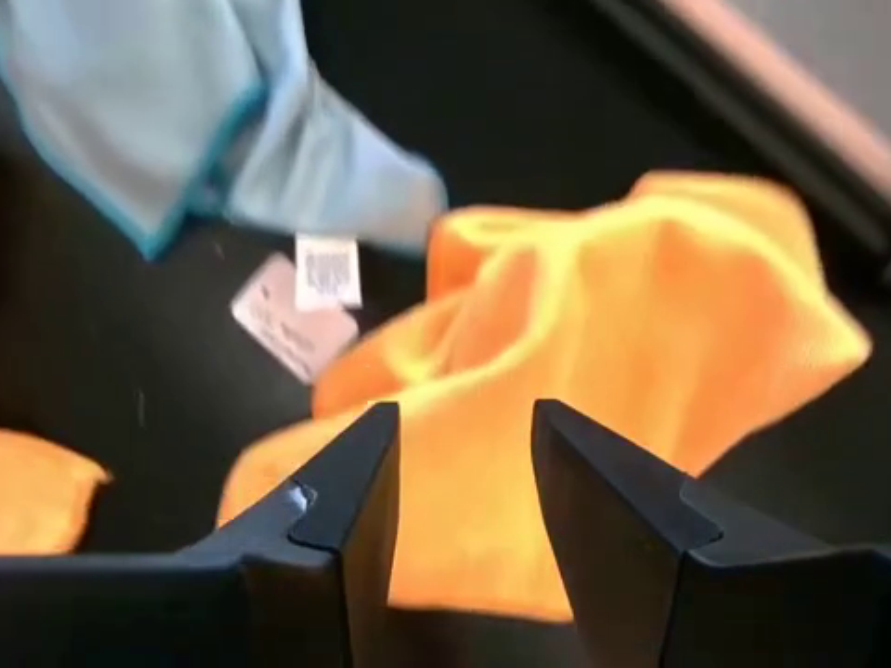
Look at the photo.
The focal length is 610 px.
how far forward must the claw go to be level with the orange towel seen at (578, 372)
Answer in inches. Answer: Roughly 3.7 in ahead of the tips.
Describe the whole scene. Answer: A dark gripper points at a crumpled orange cloth on a black surface, with part of another orange piece at the left edge. A light blue cloth with a brighter blue edge lies at the upper left, and a small white tag and a pale pink tag sit between the cloths. A grey object with a pinkish edge is partly visible at the top right.
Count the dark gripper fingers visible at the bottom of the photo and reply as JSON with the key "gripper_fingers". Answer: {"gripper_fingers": 2}
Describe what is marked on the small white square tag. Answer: It has a block of small dark printed marks that are too blurry to read.
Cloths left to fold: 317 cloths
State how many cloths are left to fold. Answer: 317 cloths
